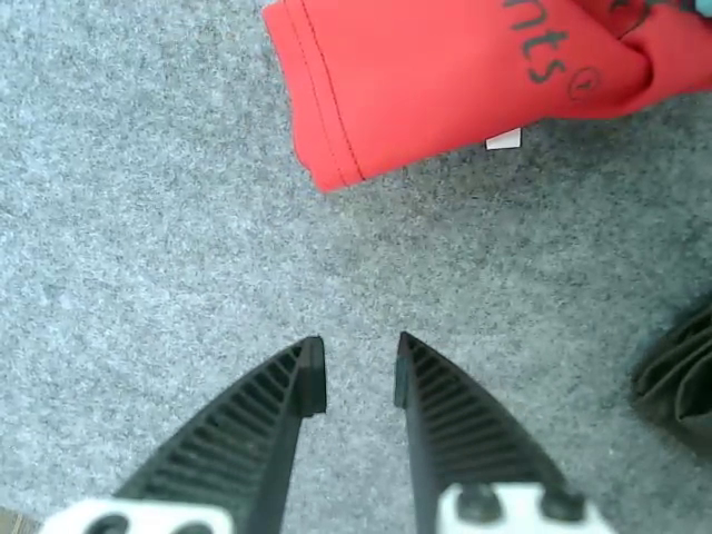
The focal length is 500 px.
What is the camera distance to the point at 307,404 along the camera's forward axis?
0.122 m

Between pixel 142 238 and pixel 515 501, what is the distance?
20.6 centimetres

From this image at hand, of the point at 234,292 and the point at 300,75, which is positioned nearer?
the point at 300,75

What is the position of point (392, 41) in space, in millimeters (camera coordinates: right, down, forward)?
(13, -78, 172)

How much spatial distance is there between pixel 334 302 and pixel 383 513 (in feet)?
0.381

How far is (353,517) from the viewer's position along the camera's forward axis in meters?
0.263

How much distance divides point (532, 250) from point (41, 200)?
22.5 centimetres

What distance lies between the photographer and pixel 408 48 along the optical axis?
170 millimetres

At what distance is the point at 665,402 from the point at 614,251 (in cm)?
7.6

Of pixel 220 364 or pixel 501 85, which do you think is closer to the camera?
pixel 501 85

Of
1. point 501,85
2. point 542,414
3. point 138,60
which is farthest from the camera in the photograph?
point 542,414

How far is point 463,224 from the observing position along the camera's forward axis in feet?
0.743

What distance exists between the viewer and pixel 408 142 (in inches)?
6.54

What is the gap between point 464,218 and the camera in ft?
0.741

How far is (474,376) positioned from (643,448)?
0.303 ft

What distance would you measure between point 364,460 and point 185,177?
6.41 inches

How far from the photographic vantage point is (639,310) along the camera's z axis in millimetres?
233

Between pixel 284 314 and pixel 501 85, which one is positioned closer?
pixel 501 85

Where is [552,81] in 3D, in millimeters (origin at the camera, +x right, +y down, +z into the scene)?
(65, -62, 166)

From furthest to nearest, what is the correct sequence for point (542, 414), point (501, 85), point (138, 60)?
point (542, 414) > point (138, 60) > point (501, 85)

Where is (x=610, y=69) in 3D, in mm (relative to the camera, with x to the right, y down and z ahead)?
(86, -67, 169)

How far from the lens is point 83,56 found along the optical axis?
21.6cm

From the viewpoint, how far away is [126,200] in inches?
9.05
